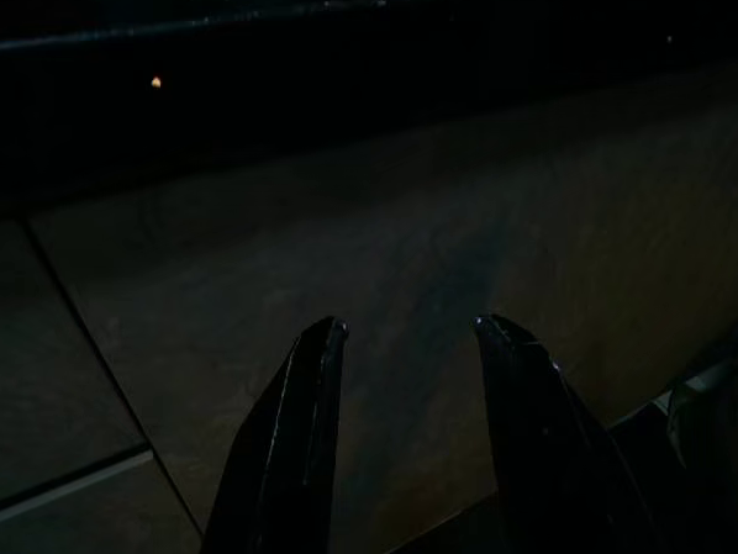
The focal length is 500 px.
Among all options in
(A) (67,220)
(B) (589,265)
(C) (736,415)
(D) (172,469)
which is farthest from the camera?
(C) (736,415)

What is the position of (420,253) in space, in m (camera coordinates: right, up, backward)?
(0.035, 0.016, -0.350)

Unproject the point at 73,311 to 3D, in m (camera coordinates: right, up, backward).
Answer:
(-0.151, -0.018, -0.258)

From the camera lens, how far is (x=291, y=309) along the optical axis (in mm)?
327

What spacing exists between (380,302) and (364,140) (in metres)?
0.132

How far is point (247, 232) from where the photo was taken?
10.74 inches

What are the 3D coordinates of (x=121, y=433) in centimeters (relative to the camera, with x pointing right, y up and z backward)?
(-16.2, -10.3, -33.2)

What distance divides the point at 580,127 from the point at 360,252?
174 mm

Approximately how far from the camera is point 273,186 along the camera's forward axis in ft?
0.858

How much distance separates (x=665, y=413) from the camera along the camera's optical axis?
0.988m

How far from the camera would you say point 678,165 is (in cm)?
43.1

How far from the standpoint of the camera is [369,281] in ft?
1.131

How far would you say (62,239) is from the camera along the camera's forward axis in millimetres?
229

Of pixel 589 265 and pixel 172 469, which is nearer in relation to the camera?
pixel 172 469

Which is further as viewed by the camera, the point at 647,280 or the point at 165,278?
the point at 647,280

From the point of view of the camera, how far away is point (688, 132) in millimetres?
406

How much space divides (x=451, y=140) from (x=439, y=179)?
2.6 centimetres

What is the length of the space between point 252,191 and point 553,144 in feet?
0.681

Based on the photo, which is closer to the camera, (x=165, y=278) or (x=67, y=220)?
(x=67, y=220)

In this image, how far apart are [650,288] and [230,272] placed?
1.605ft

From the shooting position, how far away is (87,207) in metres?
0.225

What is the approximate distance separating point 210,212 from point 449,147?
0.143 metres

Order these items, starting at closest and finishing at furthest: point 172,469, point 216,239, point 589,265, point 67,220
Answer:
point 67,220 → point 216,239 → point 172,469 → point 589,265
